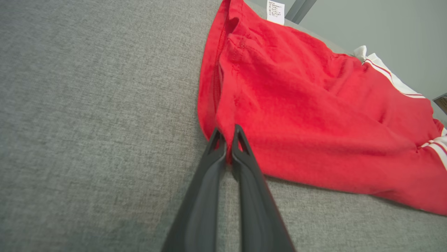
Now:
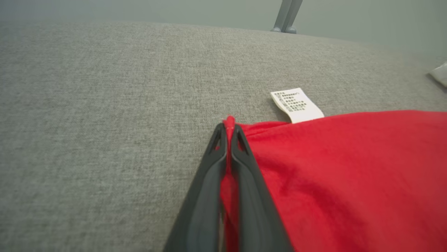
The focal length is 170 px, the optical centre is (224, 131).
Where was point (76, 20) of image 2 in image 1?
out of view
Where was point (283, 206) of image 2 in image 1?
[254, 88]
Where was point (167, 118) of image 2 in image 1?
[200, 29]
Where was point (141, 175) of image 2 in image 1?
[184, 47]
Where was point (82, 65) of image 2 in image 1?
out of view
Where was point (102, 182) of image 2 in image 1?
[163, 42]
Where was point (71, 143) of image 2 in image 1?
[144, 19]
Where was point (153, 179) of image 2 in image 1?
[190, 50]
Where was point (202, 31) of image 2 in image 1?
out of view
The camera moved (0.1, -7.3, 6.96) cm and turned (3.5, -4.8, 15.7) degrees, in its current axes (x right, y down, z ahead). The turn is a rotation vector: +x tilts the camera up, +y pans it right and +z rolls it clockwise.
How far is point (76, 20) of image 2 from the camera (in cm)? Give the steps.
In image 1: out of view, so can't triangulate
Estimated depth ~ 16.6 cm
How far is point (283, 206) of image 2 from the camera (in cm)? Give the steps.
In image 1: (254, 88)
Lens distortion: small
With the camera's turn undone = (254, 88) rotated by (-3.5, 4.8, -15.7) degrees = (257, 90)
Parallax in y = 90 - 206 = -116 px
Pixels from centre = 90 - 131 = -41 px
Depth = (focal length * move down - pixels from centre * move ahead) / parallax = (170 * (-7.3) - (-41) * 6.96) / (-116) = (-1241 - (-285.36)) / (-116) = -955.64 / (-116) = 8.2 cm
